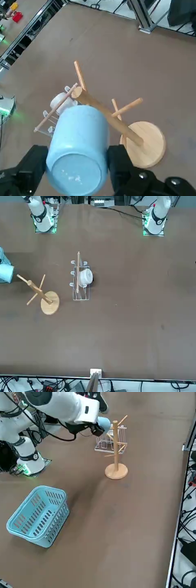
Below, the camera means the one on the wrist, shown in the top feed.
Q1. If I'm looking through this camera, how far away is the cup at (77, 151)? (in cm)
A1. 11.4 cm.

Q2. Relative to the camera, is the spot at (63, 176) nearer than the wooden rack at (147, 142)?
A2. Yes.

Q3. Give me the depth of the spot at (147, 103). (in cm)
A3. 58.6 cm.

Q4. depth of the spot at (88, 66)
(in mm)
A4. 892 mm.

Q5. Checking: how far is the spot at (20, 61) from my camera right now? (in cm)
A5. 158.9 cm.

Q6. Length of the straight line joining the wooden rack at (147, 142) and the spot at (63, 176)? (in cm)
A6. 43.6 cm.

